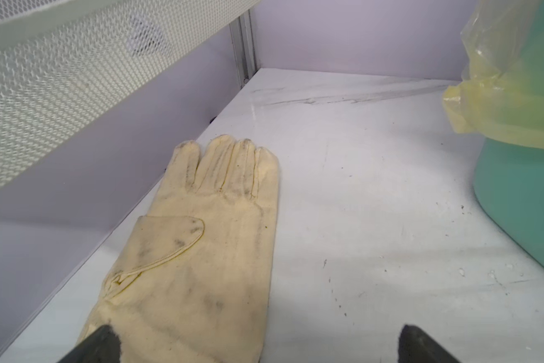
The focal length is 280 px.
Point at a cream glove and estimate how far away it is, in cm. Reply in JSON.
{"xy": [205, 249], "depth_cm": 24.2}
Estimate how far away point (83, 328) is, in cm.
20.6
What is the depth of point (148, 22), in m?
0.15
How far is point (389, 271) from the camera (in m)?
0.21
